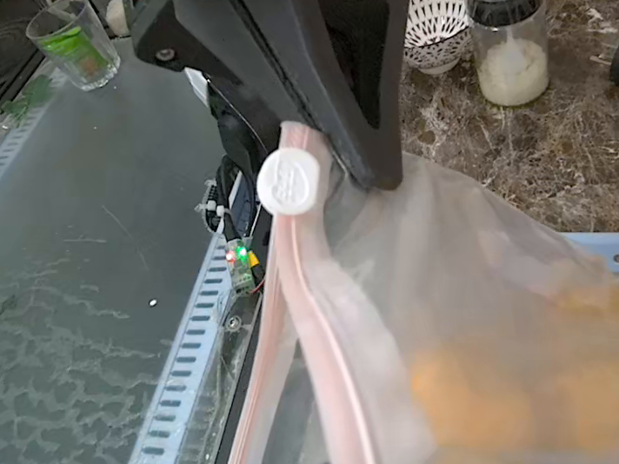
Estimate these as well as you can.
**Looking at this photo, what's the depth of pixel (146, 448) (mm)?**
455 millimetres

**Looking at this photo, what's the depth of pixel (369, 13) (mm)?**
182 millimetres

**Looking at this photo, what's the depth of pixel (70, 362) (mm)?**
526 millimetres

